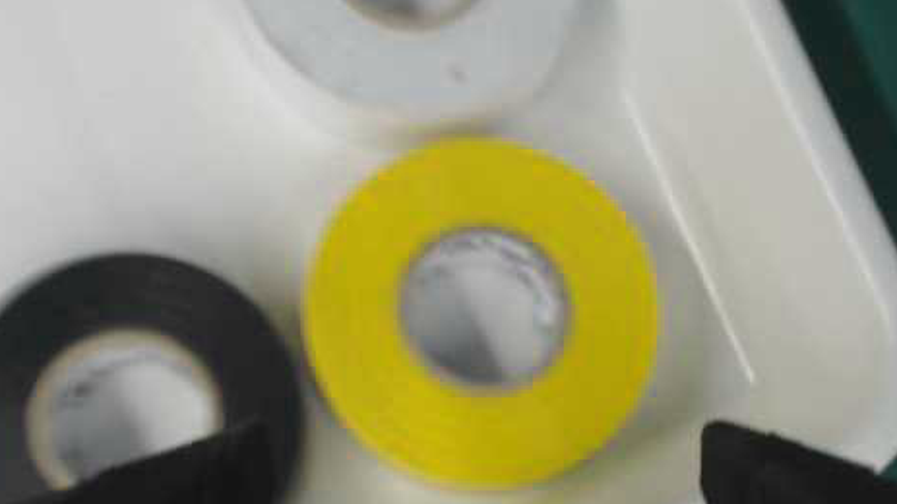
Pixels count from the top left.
If you stretched a string from the black tape roll at pixel <167, 299> straight to the yellow tape roll at pixel <456, 435>, how long would it be in inches?
about 2.6 in

is the yellow tape roll at pixel <456, 435> thinner than 7 in across
Answer yes or no.
yes

Guess how far the black tape roll at pixel <167, 299> is from the lens. Measure in inches.
about 10.1 in

What distance separates the white roll at pixel <396, 33> from the camera in inches?
about 10.8 in

